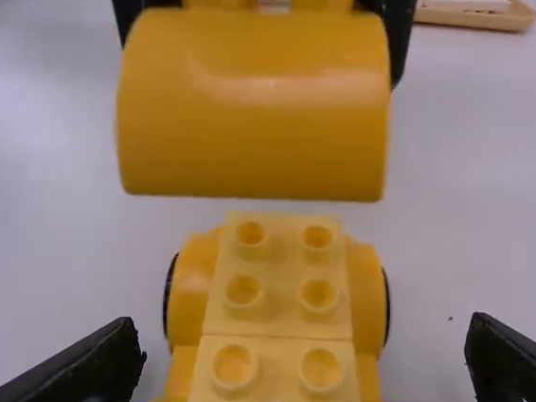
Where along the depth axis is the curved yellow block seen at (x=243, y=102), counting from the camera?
About 4.6 centimeters
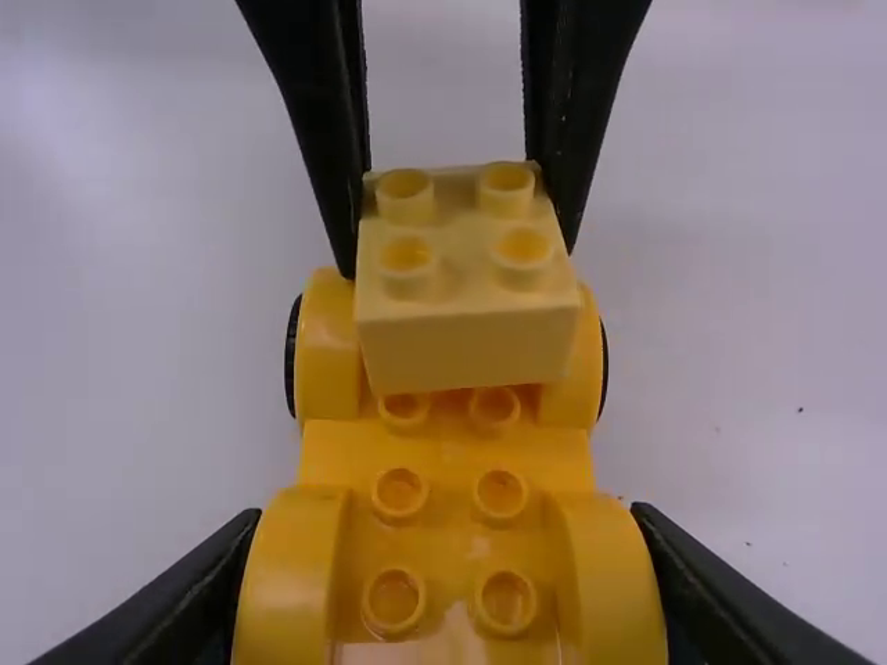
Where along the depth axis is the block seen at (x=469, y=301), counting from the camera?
About 8.0 centimeters
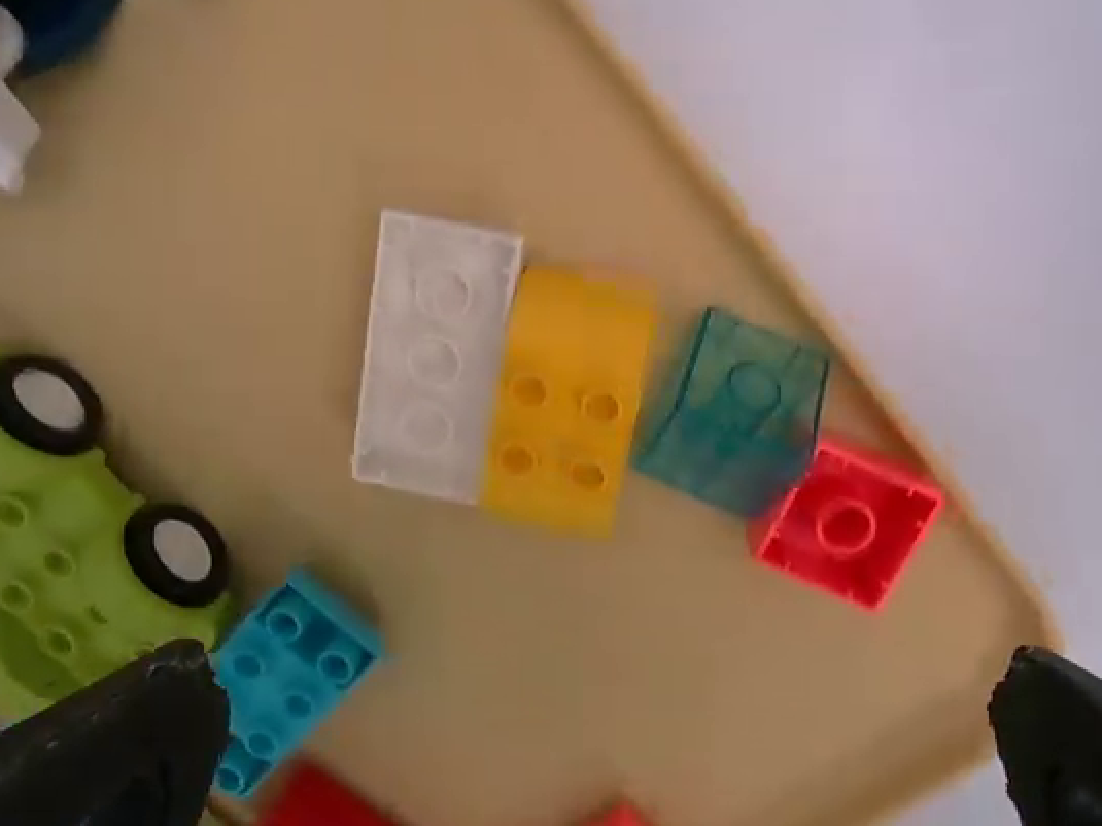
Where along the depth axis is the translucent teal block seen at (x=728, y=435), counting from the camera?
About 18.7 centimeters
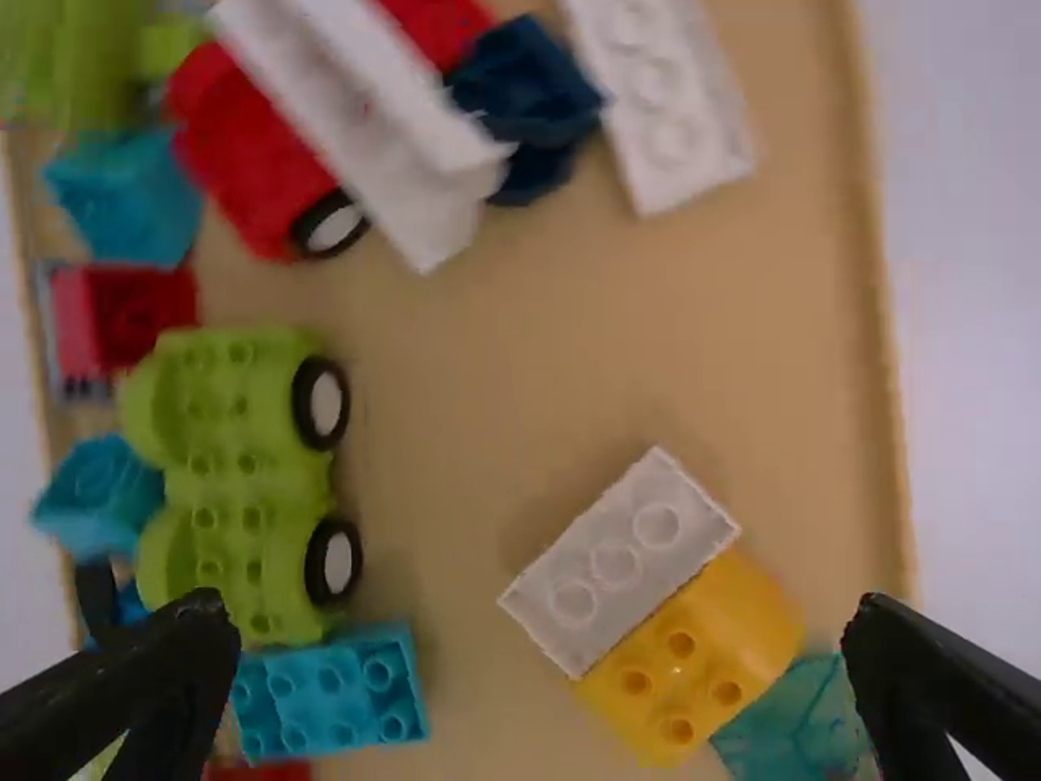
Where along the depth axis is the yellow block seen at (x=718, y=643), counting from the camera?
About 16.2 centimeters
